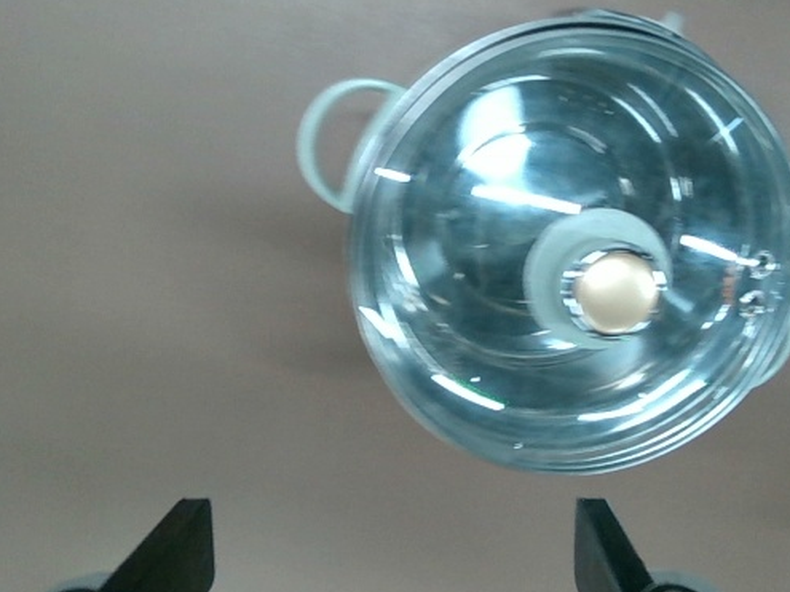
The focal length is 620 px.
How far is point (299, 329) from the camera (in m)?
0.473
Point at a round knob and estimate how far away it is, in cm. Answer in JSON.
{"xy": [615, 291], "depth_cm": 27.3}
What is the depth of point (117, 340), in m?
0.466
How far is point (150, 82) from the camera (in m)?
0.421
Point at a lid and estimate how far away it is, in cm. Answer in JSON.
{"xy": [580, 222], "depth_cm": 29.7}
